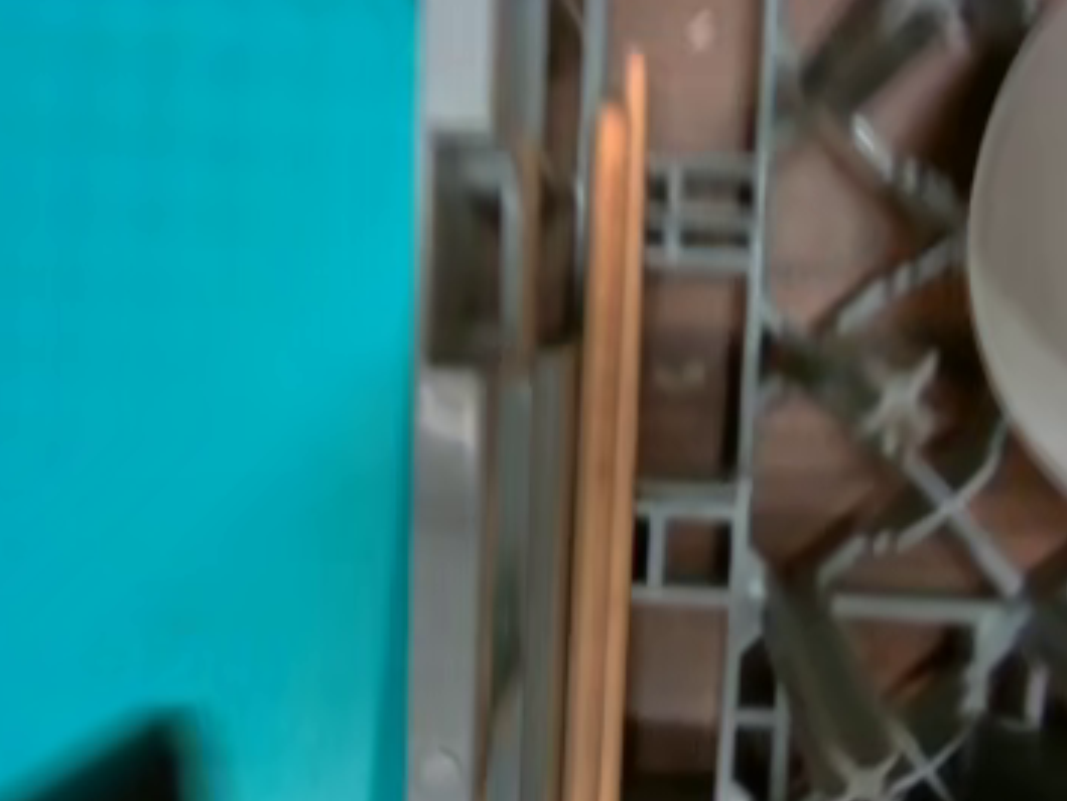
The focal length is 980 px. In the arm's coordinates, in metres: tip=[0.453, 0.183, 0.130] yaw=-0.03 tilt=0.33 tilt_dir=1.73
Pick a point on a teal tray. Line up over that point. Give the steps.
Teal tray: pixel (16, 86)
Spot straight below the gripper: (609, 521)
Error right in the picture ≈ -0.139 m
Error up in the picture ≈ 0.092 m
Picture right, in the arm's axes = (cos(yaw), sin(yaw)) = (cos(-0.03), sin(-0.03)) = (1.000, -0.030)
Picture up, in the arm's axes = (-sin(yaw), cos(yaw)) = (0.030, 1.000)
Move = error right × picture right + error up × picture up = -0.139 × (1.000, -0.030) + 0.092 × (0.030, 1.000) = (-0.136, 0.096) m
Goal = tip + move = (0.453, 0.183) + (-0.136, 0.096) = (0.317, 0.279) m
Length of the move = √((-0.136)² + 0.096²) = 0.166 m
Already lined up (within 0.02 m)? 0.166 ≥ 0.02, so no
